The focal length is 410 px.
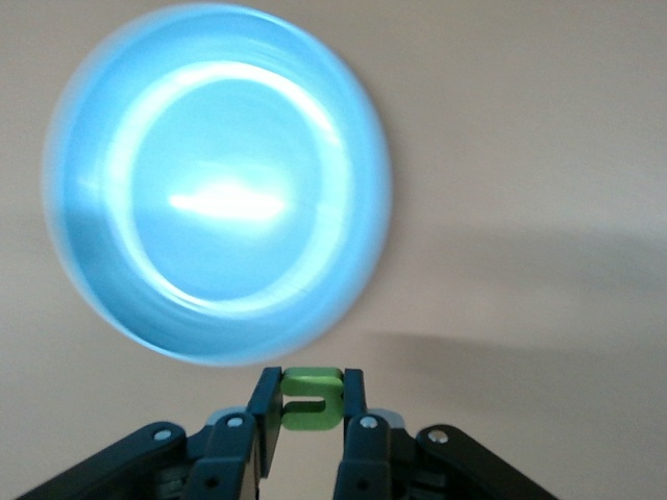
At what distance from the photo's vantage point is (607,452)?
22.6cm

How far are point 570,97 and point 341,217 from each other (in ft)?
0.460

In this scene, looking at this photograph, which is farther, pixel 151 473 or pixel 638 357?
pixel 638 357

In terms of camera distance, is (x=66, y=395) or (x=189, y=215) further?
(x=66, y=395)

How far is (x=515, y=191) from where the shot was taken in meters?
0.224

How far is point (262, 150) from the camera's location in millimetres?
241

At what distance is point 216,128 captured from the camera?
0.245 meters

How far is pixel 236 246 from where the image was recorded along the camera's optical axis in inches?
9.73

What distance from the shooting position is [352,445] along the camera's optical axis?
106 millimetres

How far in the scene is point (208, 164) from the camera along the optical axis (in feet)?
0.812

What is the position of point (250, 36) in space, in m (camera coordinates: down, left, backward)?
(-0.122, 0.048, -0.225)

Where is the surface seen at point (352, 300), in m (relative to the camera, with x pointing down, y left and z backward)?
(0.028, -0.010, -0.242)

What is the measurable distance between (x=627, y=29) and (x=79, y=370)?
0.391 meters

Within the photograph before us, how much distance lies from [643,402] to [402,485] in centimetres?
19.1

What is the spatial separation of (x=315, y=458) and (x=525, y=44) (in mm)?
273

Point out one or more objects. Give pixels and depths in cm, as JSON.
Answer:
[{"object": "small green letter", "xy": [332, 400], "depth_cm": 14.7}, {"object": "blue plate", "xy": [220, 182], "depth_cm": 24.7}]

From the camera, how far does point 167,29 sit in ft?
0.753

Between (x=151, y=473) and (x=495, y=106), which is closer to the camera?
(x=151, y=473)
